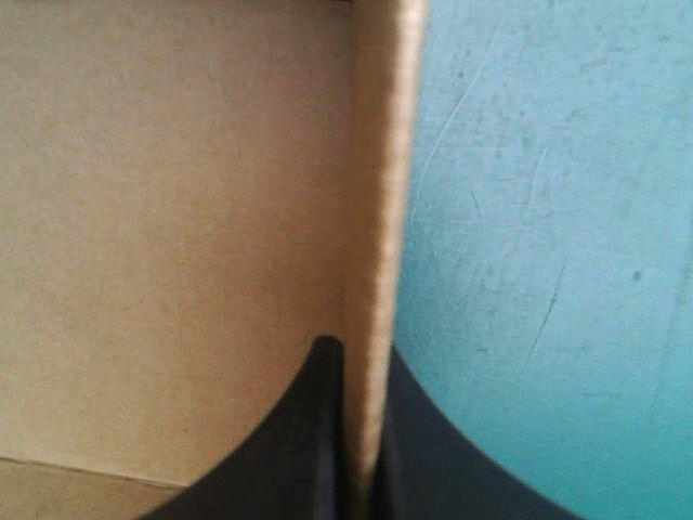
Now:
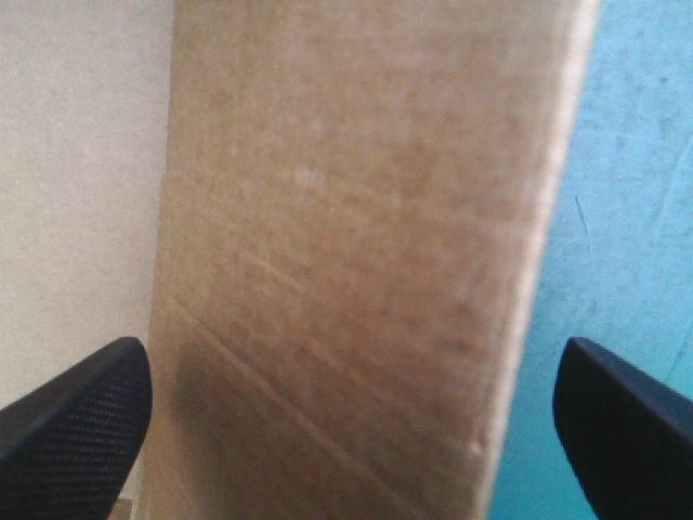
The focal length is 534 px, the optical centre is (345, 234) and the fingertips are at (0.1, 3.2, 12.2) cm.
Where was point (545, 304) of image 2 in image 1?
[456, 269]
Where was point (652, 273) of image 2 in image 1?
[527, 243]
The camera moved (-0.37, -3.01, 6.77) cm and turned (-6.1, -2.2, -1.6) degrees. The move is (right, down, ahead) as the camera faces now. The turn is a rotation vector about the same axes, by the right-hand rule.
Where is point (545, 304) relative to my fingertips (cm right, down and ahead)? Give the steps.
In image 1: (456, 269)
Lens distortion: small
Without the rotation = (456, 269) rotated by (6.1, 2.2, 1.6) degrees = (477, 216)
Parallax in y = 216 - 304 = -88 px
Pixels from centre = 216 - 234 = -18 px
Depth = (focal length * move down - pixels from centre * move ahead) / parallax = (534 * (-3.01) - (-18) * 6.77) / (-88) = (-1607.34 - (-121.86)) / (-88) = -1485.48 / (-88) = 16.9 cm
Right of the camera = (x - centre x) * depth / focal length = (545 - 345) * 16.9 / 534 = 6.3 cm
Down from the camera = (y - centre y) * depth / focal length = (304 - 234) * 16.9 / 534 = 2.2 cm
From the fingertips = (right, down, depth) - fingertips = (6.3, 2.2, 16.9) - (0.1, 3.2, 12.2) = (6.2, -1.0, 4.7) cm
Between the fingers? no
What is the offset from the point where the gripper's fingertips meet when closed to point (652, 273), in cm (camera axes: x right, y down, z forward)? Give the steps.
In image 1: (527, 243)
Lens distortion: small
Without the rotation = (527, 243) rotated by (6.1, 2.2, 1.6) degrees = (551, 191)
Parallax in x = 551 - 652 = -101 px
Pixels from centre = 551 - 345 = 206 px
Depth = (focal length * move right - pixels from centre * move ahead) / parallax = (534 * (-0.37) - 206 * 6.77) / (-101) = (-197.58 - 1394.62) / (-101) = -1592.2 / (-101) = 15.8 cm
Right of the camera = (x - centre x) * depth / focal length = (652 - 345) * 15.8 / 534 = 9.1 cm
Down from the camera = (y - centre y) * depth / focal length = (273 - 234) * 15.8 / 534 = 1.2 cm
From the fingertips = (right, down, depth) - fingertips = (9.1, 1.2, 15.8) - (0.1, 3.2, 12.2) = (9.0, -2.0, 3.6) cm
Between the fingers? no
